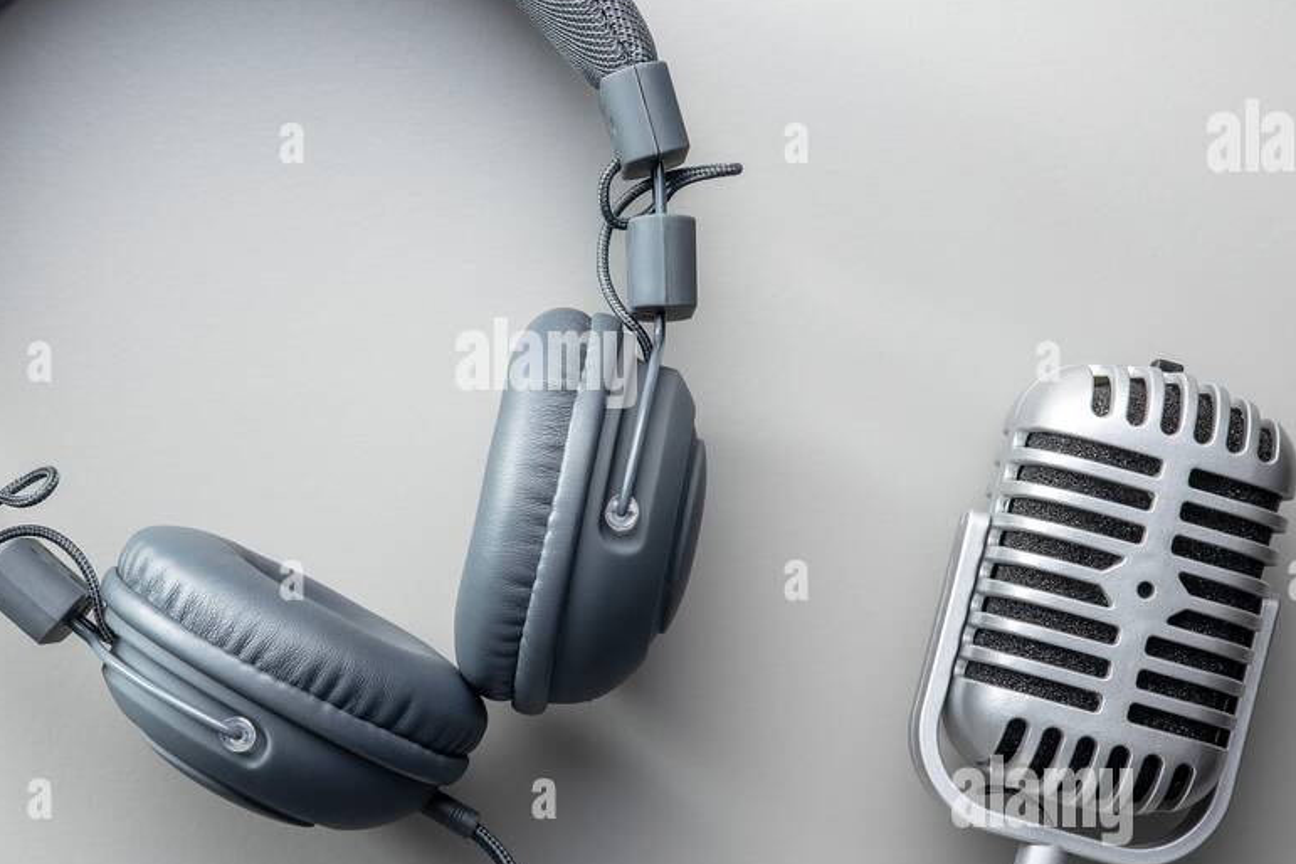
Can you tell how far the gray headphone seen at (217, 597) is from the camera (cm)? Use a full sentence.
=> Looking through the camera, the gray headphone seen at (217, 597) is about 34.7 centimetres away.
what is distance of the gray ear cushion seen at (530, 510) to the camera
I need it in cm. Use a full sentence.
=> The gray ear cushion seen at (530, 510) sits 34.7 centimetres from the camera.
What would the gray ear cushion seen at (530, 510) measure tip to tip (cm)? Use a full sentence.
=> End to end, the gray ear cushion seen at (530, 510) spans about 6.7 centimetres.
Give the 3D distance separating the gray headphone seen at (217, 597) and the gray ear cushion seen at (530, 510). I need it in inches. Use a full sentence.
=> A straight line from the gray headphone seen at (217, 597) to the gray ear cushion seen at (530, 510) would be 2.2 inches long.
